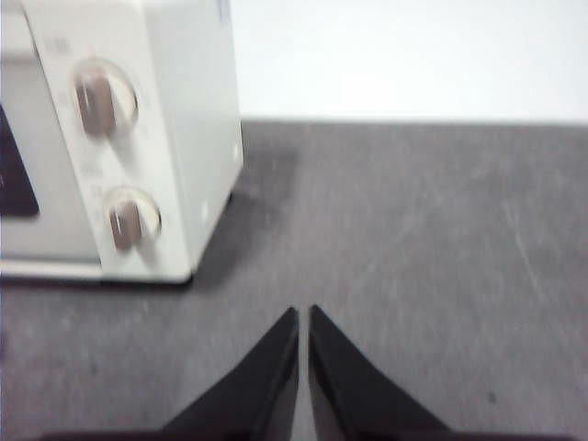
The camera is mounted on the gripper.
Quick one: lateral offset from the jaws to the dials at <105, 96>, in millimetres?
Should be 106 mm left.

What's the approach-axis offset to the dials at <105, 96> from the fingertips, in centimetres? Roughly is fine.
Looks like 13 cm.

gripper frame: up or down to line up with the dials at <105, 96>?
Move up.

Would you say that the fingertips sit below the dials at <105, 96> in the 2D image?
Yes.

